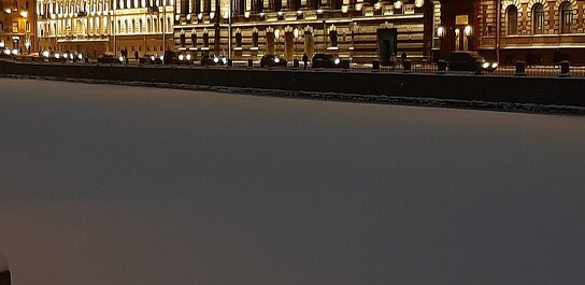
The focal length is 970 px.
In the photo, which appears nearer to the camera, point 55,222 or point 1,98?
point 55,222

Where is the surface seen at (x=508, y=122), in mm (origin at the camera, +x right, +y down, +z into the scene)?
(6467, -627, 29331)

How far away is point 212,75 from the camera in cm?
4857

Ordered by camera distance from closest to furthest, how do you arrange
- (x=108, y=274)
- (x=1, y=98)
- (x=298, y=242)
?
1. (x=108, y=274)
2. (x=298, y=242)
3. (x=1, y=98)

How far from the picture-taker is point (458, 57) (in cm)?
4744

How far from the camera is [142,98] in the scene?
140 feet

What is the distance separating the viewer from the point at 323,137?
24.5 metres

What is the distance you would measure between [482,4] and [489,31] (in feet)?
5.96

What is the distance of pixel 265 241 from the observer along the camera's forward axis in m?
11.2

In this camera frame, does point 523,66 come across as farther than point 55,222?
Yes

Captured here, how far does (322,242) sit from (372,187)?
4.62 metres

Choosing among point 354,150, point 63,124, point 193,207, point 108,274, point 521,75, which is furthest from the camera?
point 521,75

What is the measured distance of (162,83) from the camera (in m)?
52.5

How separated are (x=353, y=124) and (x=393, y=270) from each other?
19011 millimetres

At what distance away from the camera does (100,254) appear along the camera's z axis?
33.9ft

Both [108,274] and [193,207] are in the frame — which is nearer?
[108,274]

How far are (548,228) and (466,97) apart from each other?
78.3 feet

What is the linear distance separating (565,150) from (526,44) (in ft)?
131

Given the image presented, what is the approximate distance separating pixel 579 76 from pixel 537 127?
5760 mm

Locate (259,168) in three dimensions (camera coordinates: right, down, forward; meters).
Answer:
(-0.62, 0.48, 18.16)

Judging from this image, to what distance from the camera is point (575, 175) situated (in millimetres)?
17236

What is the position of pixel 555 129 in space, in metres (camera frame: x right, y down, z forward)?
(7.17, -0.37, 26.73)

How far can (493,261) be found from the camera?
399 inches
